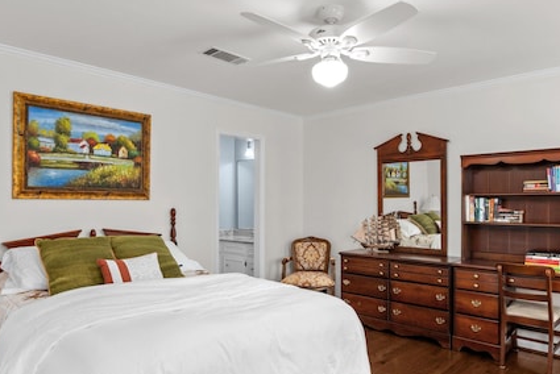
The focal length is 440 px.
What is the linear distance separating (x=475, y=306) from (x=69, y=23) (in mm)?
3927

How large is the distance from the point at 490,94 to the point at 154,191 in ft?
11.4

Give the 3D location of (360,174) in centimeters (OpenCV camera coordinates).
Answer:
(99, -15, 542)

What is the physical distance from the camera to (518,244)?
164 inches

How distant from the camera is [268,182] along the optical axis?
18.2 feet

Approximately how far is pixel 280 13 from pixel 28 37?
190 cm

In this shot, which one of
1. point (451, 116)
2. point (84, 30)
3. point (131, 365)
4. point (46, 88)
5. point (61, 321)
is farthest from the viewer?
point (451, 116)

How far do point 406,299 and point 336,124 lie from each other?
2.40 metres

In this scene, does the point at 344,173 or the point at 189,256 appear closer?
the point at 189,256

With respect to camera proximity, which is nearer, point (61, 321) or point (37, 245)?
point (61, 321)

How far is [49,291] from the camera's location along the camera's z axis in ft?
9.89

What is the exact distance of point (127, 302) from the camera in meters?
2.58

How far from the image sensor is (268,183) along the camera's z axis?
18.2 feet

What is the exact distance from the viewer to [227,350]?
2.15 metres

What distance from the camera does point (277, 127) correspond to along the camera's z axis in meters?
5.71

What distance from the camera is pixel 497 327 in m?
3.73

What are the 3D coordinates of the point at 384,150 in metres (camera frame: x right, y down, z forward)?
(1.22, -0.42, 5.17)

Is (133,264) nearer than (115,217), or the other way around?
(133,264)

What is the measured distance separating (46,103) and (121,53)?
30.5 inches

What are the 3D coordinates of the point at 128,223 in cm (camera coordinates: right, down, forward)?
(-144, 35, 418)

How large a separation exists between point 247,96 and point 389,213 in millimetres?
2108

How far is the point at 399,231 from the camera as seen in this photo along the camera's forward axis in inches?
196

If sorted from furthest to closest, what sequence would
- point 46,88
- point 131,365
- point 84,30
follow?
point 46,88, point 84,30, point 131,365
